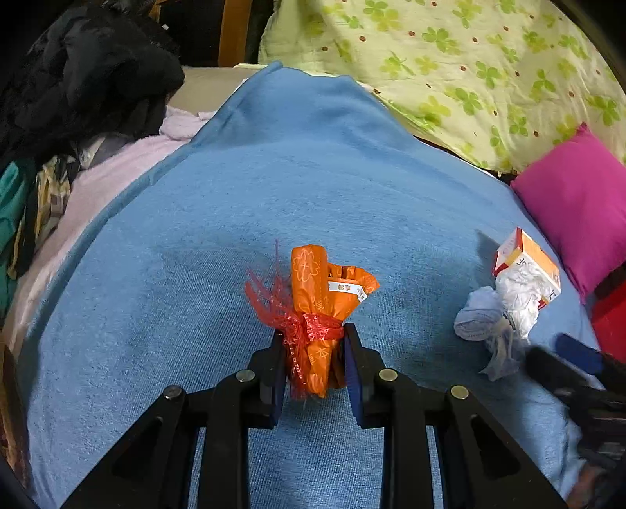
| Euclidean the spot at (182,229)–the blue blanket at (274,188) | 99 mm. |
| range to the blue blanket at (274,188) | 230 mm. |
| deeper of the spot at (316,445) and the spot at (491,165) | The spot at (491,165). |
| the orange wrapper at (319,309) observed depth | 106 mm. |
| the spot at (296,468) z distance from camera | 94 mm. |
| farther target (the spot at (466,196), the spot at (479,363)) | The spot at (466,196). |
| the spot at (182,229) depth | 179 mm. |
